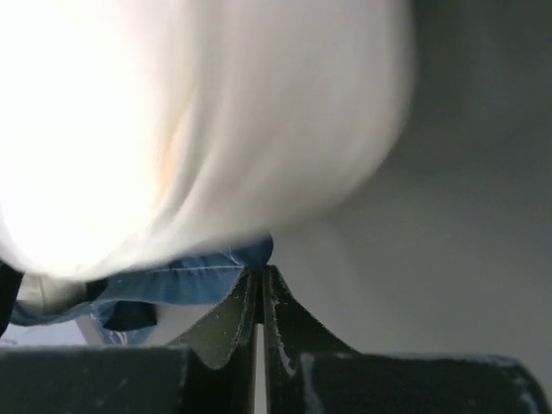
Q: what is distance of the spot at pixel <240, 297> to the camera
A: 0.105 m
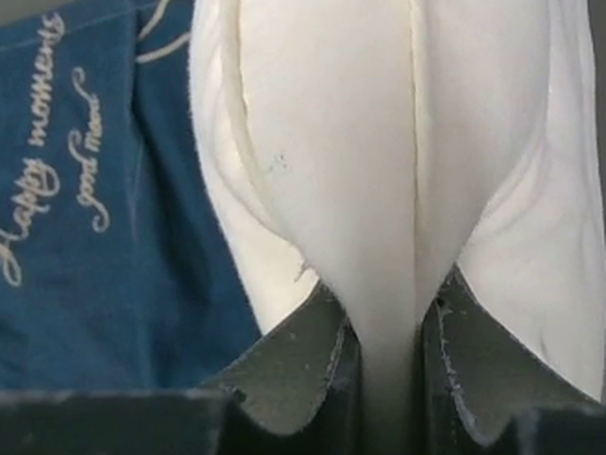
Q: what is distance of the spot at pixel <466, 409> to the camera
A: 0.069 m
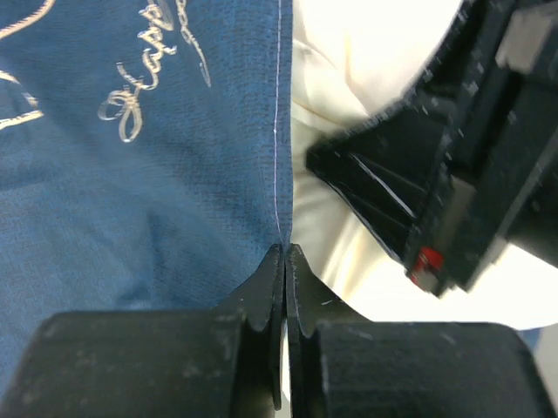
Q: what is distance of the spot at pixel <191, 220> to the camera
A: 0.184 m
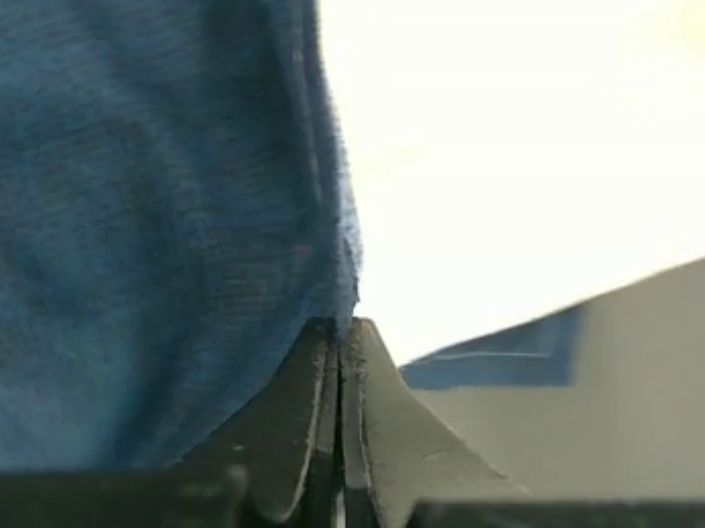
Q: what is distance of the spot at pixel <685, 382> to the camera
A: 0.439 m
